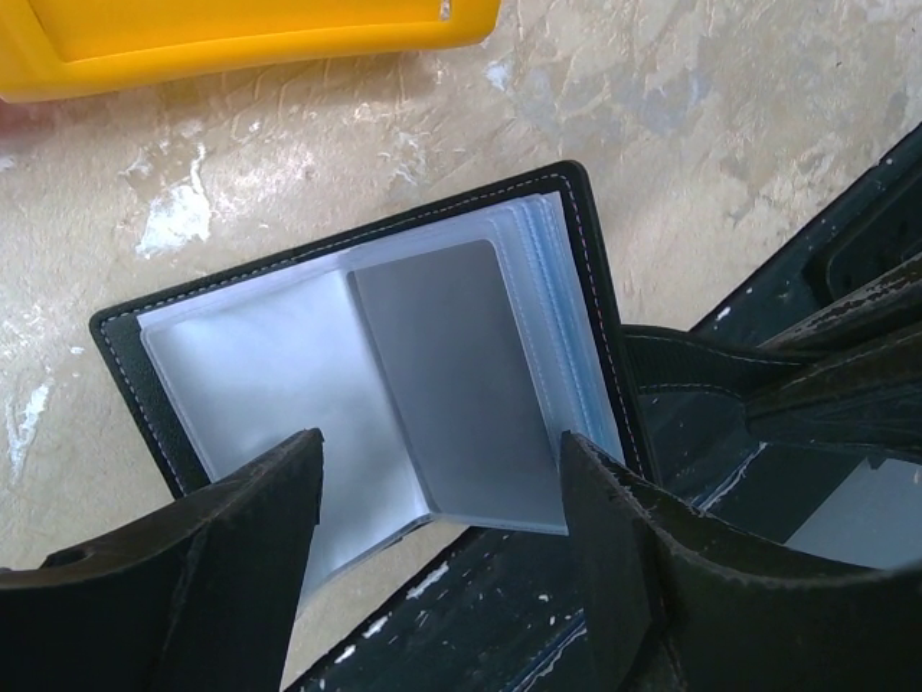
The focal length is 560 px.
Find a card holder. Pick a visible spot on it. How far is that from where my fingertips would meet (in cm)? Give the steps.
Where the fingertips would meet: pixel (439, 443), depth: about 14.8 cm
Card holder: pixel (442, 338), depth: about 15.7 cm
Forward = object depth - fingertip depth = 15.7 - 14.8 = 0.9 cm
Right of the fingertips: about 0.1 cm
Down from the fingertips: about -2.8 cm
Straight-line distance = sqrt(forward^2 + right^2 + down^2) = sqrt(0.9^2 + 0.1^2 + (-2.8)^2) = 2.9 cm
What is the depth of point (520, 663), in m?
0.216
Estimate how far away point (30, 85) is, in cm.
11.6
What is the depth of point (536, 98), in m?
0.192
